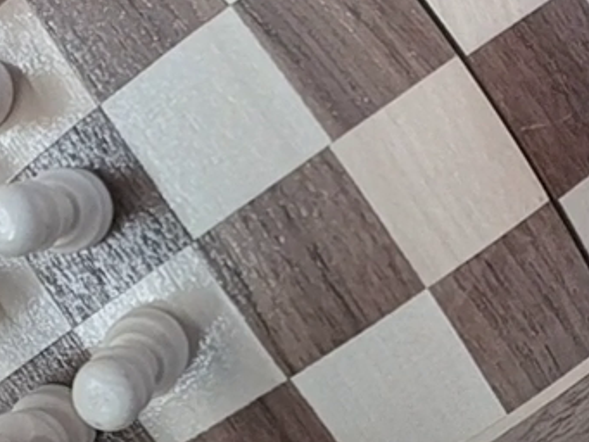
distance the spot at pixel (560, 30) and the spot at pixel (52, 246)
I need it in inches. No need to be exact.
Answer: 4 inches
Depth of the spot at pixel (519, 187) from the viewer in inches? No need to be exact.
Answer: 4 inches
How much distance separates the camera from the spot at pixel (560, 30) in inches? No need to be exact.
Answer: 4 inches
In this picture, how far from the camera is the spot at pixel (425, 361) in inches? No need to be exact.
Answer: 4 inches
